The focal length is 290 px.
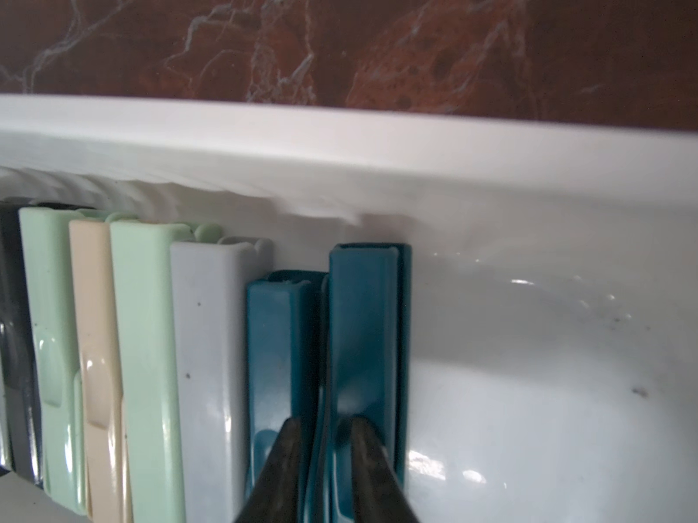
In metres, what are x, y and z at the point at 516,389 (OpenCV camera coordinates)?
(0.059, 0.043, 0.111)

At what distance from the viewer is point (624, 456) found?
0.104 m

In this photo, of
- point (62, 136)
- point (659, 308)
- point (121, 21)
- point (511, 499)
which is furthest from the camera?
point (121, 21)

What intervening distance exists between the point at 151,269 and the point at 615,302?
0.500 ft

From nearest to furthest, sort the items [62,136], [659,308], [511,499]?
[62,136] < [659,308] < [511,499]

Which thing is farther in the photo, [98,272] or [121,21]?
[121,21]

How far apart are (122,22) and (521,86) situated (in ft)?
0.595

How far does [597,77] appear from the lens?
0.333ft

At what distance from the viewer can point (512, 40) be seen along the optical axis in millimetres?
105

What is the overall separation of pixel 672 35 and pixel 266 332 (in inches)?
5.89

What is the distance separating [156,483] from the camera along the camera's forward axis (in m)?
0.114

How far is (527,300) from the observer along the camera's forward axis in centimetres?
10.7

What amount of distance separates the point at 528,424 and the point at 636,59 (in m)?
0.116

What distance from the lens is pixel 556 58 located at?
103 millimetres

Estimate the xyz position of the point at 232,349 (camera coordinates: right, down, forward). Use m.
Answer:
(-0.040, 0.028, 0.097)

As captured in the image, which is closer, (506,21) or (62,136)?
(62,136)

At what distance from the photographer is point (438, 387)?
117mm

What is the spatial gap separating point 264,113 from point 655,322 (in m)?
0.121

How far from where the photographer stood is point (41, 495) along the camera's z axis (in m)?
0.180

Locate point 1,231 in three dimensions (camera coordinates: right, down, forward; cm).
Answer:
(-15.0, -1.2, 11.4)

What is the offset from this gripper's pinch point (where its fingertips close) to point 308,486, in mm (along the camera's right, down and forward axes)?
(-6, 21, 5)

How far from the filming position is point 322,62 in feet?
0.388

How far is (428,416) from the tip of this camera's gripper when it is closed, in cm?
4.6

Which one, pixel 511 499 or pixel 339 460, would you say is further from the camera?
pixel 511 499

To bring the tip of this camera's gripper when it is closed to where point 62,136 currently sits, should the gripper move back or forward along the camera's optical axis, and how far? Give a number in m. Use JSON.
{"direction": "back", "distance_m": 0.034}

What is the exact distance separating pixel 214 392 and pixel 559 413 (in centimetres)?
12.1

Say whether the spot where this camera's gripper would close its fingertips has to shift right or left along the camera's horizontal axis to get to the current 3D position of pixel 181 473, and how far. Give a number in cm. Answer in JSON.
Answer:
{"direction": "left", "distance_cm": 5.9}
